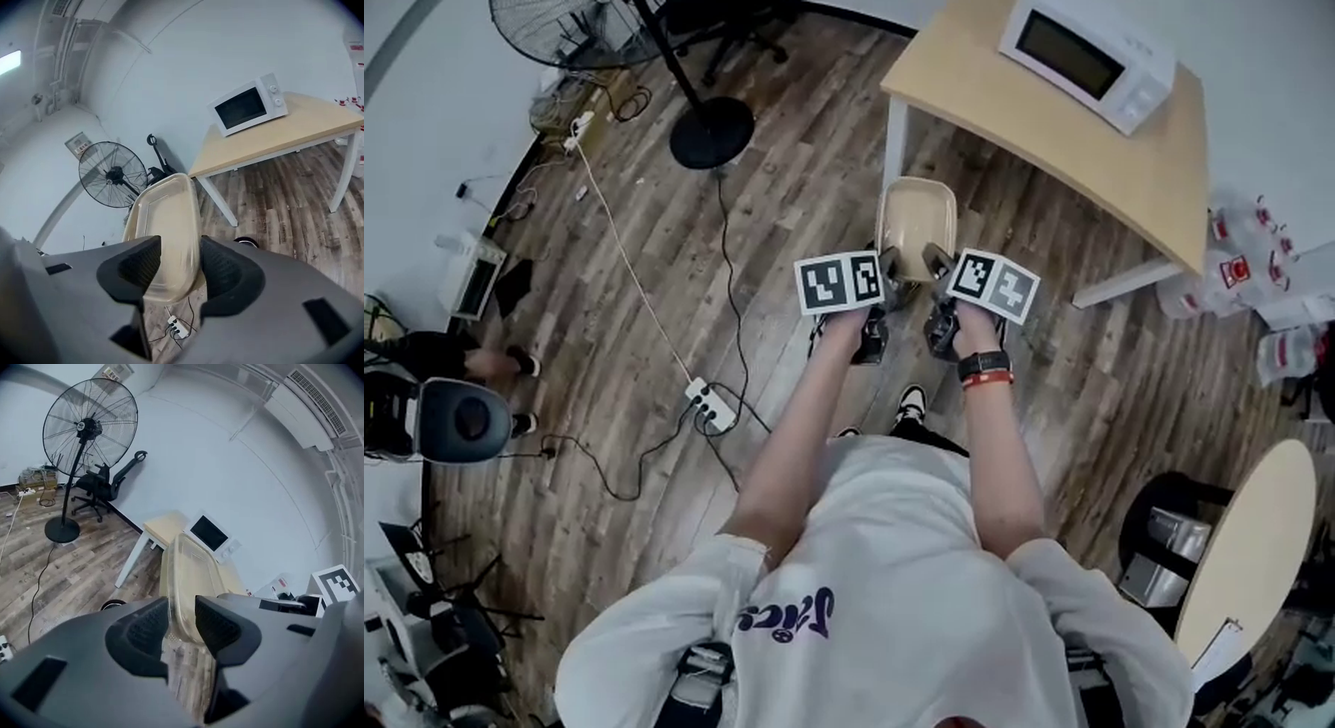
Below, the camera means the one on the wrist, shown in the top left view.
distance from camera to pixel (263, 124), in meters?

Estimated at 0.57 m.

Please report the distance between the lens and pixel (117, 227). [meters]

Roughly 2.22 m.

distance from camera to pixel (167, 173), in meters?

That's 1.94 m.

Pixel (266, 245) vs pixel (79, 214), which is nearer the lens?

pixel (266, 245)

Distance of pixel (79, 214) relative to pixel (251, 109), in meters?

It's about 3.02 m.

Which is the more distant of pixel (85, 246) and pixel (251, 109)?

I'd go with pixel (85, 246).

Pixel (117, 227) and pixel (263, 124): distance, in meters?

My estimate is 3.00 m.

